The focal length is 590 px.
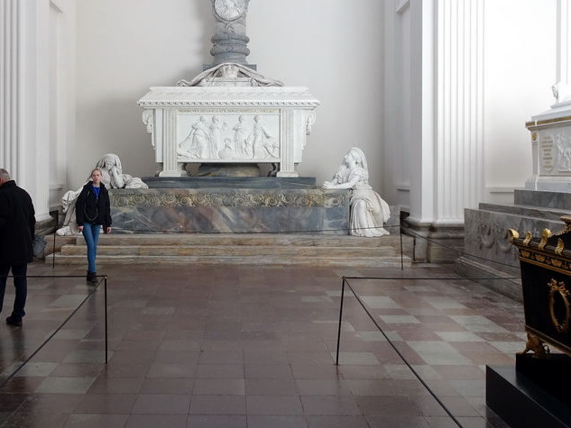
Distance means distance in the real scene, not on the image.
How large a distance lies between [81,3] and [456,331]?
10.4 metres

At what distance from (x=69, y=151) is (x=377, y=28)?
7069mm

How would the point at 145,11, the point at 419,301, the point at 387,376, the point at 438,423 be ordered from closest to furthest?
the point at 438,423 → the point at 387,376 → the point at 419,301 → the point at 145,11

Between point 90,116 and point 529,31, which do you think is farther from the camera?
point 90,116

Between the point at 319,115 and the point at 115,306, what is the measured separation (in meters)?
7.68

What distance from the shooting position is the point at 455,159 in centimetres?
974

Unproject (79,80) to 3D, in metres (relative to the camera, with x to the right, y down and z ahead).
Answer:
(-4.46, -2.89, 12.16)

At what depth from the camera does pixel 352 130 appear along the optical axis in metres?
12.8

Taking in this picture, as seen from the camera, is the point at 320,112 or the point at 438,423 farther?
the point at 320,112

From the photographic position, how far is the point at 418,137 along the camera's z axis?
392 inches

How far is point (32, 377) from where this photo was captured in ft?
13.3

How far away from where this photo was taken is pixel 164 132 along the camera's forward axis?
10.7m

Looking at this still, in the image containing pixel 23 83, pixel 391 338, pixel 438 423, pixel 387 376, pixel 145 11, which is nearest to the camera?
pixel 438 423

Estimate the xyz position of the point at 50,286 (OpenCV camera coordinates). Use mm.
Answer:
(-2942, 905, 7136)

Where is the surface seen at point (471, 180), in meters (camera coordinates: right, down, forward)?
(2.96, -0.56, 9.77)

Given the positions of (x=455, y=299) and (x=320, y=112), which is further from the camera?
(x=320, y=112)

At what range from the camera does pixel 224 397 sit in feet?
12.6

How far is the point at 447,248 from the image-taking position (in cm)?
903

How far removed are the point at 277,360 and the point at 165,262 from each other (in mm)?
4612

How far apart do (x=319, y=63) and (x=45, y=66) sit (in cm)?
577

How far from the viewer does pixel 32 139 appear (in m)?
9.14

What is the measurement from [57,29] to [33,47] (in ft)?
6.70

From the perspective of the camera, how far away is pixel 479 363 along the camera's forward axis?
4.72 meters
